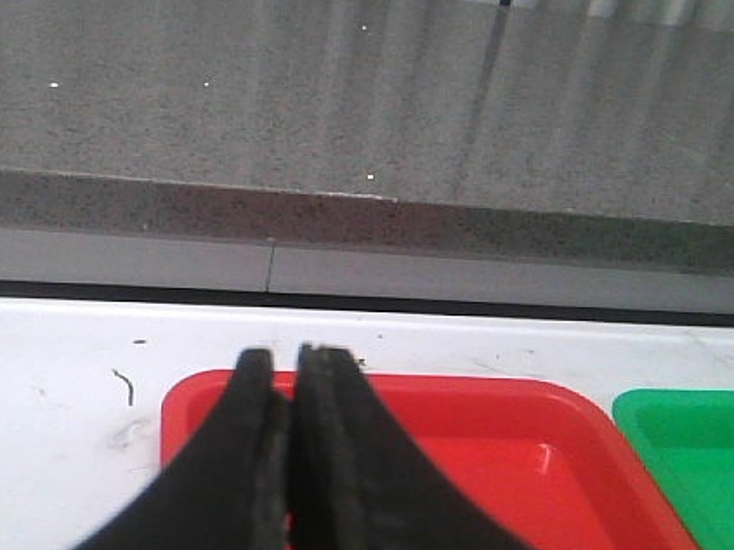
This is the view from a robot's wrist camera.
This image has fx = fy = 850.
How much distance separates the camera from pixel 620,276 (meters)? 0.670 meters
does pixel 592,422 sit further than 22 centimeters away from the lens yes
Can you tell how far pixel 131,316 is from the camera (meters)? 0.573 meters
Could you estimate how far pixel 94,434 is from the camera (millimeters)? 473 millimeters
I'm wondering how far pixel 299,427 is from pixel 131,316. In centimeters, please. 48.6 centimeters
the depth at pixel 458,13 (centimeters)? 111.6 centimeters
